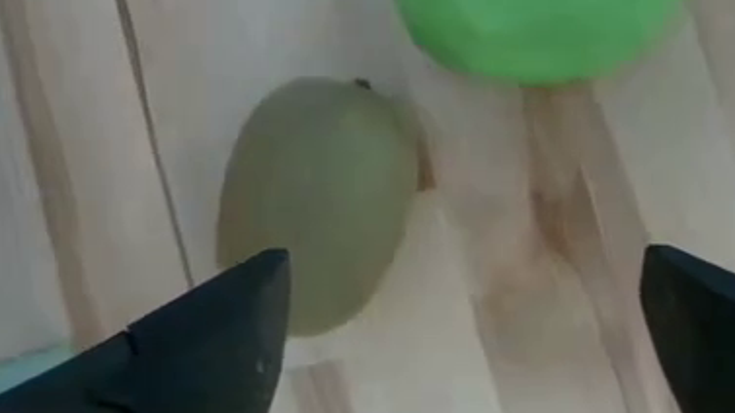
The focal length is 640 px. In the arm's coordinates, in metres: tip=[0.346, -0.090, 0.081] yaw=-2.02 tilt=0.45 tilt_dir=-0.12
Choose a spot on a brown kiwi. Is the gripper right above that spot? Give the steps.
Brown kiwi: pixel (318, 189)
Where the gripper would land: (499, 252)
Offset right in the image ≈ -0.045 m
Offset up in the image ≈ 0.017 m
Image right, in the arm's axes = (cos(yaw), sin(yaw)) = (cos(-2.02), sin(-2.02)) = (-0.434, -0.901)
Image up, in the arm's axes = (-sin(yaw), cos(yaw)) = (0.901, -0.434)
Move = offset right * image right + offset up * image up = -0.045 * (-0.434, -0.901) + 0.017 * (0.901, -0.434) = (0.035, 0.033) m
New position = tip + move = (0.346, -0.090) + (0.035, 0.033) = (0.381, -0.057) m
Distance to move = sqrt(0.035^2 + 0.033^2) = 0.048 m
Lined up (within 0.02 m)? 0.048 >= 0.02, so no
